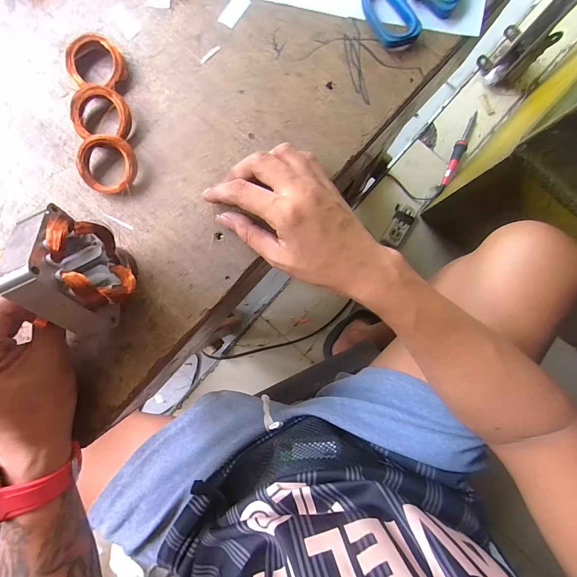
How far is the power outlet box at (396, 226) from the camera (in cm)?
77.5
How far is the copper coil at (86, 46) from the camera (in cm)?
28.2
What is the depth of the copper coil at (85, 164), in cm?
27.4
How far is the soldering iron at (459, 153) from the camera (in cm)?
77.8
